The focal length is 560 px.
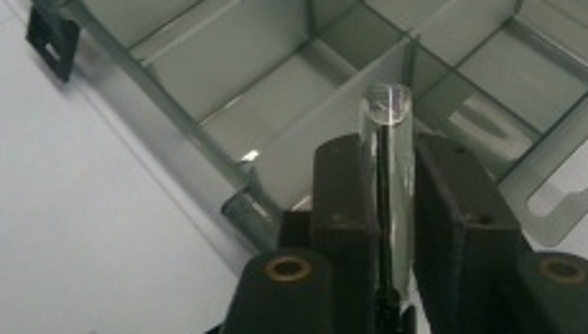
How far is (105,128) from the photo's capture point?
20.9 centimetres

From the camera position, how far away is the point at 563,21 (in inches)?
8.11

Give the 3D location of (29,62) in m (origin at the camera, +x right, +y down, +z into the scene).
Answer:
(-0.104, -0.042, 0.227)

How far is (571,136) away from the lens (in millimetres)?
147

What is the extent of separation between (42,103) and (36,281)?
0.070 meters

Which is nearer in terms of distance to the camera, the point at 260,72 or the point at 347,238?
the point at 347,238

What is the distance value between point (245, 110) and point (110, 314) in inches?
3.20

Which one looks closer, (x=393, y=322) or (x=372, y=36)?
(x=393, y=322)

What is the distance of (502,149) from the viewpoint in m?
0.183

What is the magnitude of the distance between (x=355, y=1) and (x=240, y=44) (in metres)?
0.043

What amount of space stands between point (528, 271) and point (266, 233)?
0.087m

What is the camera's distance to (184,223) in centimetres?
18.8

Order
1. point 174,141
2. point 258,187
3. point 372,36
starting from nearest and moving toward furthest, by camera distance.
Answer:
point 258,187 < point 372,36 < point 174,141

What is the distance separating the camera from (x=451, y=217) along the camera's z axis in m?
0.073

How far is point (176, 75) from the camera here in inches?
7.01

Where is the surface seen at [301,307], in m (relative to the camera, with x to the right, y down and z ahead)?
(0.001, 0.016, 0.064)

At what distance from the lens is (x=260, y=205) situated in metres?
0.145

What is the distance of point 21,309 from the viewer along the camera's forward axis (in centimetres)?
18.1

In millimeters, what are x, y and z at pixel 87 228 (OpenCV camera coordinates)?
(-68, 20, 192)

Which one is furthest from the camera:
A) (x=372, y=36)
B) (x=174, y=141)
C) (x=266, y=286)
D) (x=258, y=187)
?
(x=174, y=141)

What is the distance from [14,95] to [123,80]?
0.043 metres

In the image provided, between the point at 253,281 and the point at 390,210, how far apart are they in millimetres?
27

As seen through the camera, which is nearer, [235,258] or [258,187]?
[258,187]
